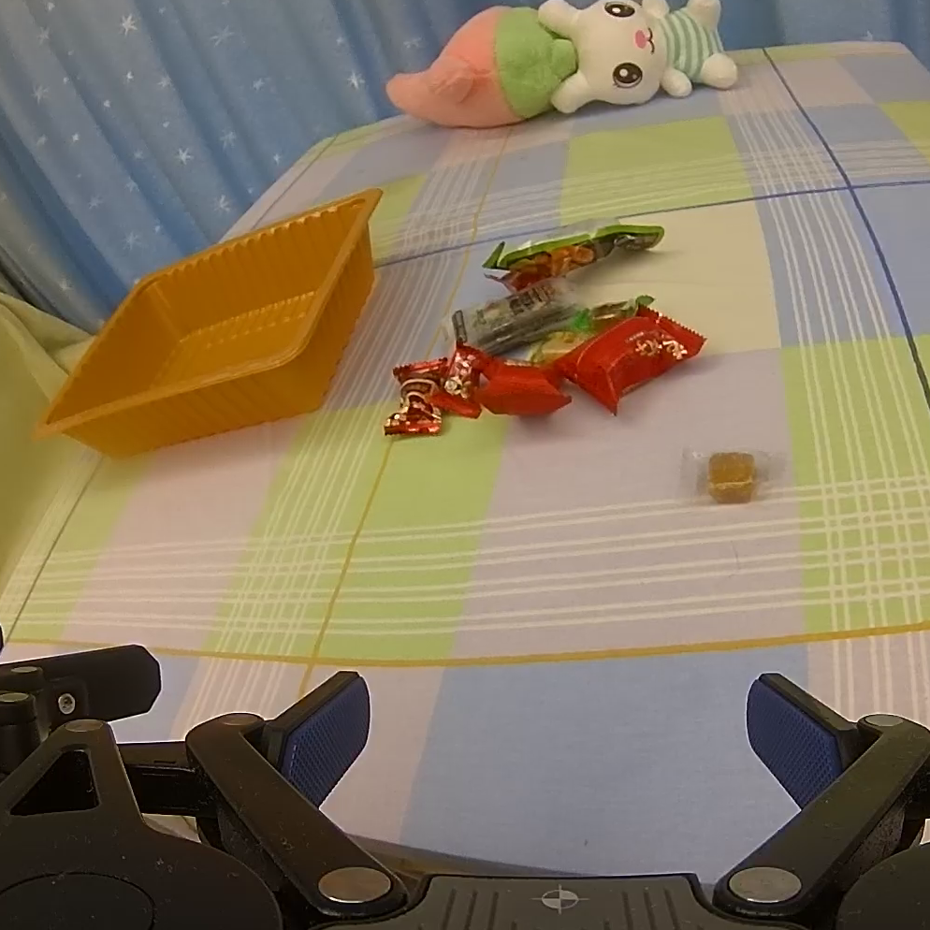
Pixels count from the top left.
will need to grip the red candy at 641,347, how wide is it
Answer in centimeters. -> 3.5 centimeters.
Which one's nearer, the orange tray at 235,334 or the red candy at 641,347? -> The red candy.
